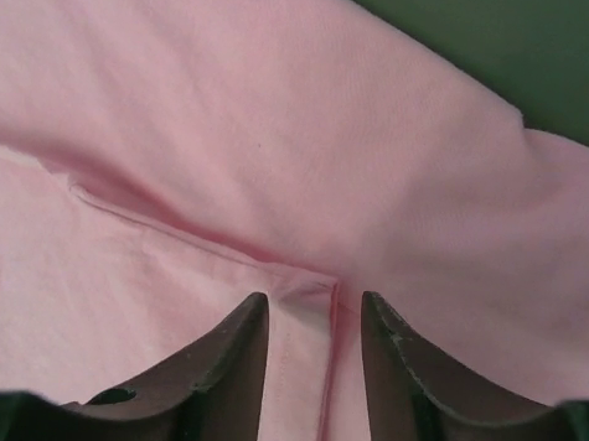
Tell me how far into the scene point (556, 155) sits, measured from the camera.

5.5in

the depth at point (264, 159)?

6.7in

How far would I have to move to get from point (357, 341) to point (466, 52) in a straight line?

4.0in

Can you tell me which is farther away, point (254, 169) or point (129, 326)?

Point (129, 326)

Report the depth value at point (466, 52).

5.7in

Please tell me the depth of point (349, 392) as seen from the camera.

7.0in

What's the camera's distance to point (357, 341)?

6.8in

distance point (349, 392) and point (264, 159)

3.6in

